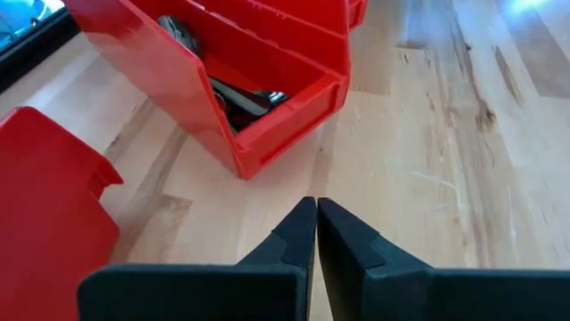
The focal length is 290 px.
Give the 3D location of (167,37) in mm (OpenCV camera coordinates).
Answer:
(-54, -56, 128)

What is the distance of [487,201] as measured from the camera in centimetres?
19.3

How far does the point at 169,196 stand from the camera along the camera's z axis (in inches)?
7.84

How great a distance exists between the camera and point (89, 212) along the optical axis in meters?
0.15

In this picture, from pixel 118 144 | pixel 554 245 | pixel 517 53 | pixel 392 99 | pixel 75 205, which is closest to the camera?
pixel 75 205

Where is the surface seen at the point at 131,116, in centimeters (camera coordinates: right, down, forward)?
(-13.6, -4.1, 25.0)

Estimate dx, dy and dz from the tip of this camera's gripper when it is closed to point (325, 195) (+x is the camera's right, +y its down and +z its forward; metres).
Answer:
(0.016, 0.003, 0.088)

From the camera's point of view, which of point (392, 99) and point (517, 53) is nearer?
point (392, 99)

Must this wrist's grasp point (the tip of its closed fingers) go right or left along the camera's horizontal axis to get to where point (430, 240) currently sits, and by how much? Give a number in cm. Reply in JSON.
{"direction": "right", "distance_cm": 7.8}

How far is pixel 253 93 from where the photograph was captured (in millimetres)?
245

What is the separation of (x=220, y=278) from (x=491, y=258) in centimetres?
19.1

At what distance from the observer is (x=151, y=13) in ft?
1.01

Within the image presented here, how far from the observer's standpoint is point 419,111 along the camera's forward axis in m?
0.25

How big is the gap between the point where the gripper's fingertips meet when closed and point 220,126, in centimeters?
6.6

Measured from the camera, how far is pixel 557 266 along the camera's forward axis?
16.6 centimetres

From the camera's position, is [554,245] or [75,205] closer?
[75,205]

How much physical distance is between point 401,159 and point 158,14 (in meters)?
0.29

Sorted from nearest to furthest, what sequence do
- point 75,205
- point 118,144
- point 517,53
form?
point 75,205, point 118,144, point 517,53

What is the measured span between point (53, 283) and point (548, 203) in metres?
0.29

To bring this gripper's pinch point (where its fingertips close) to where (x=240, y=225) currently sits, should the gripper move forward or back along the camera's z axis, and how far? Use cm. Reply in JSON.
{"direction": "forward", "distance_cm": 7.6}

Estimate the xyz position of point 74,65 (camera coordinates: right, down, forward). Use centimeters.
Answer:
(-22.3, -10.3, 29.9)

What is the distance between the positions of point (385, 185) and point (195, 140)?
0.15m

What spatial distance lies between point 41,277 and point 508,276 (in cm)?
16.3

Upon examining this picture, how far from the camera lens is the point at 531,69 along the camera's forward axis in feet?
0.93

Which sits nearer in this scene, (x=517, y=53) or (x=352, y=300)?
(x=352, y=300)

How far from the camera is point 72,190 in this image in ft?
0.44

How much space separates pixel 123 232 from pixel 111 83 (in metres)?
0.17
